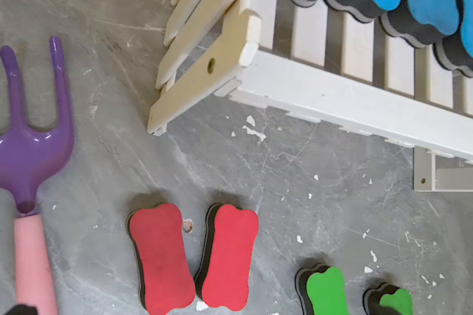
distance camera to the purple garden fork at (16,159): 0.238 metres
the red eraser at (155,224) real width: 0.033 metres
